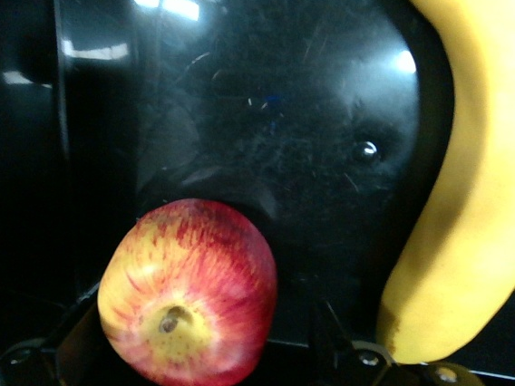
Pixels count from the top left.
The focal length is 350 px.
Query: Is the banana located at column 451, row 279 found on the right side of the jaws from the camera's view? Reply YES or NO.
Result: YES.
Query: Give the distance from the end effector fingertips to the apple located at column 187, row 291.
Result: The distance separating the apple located at column 187, row 291 from the fingertips is 0.052 meters.
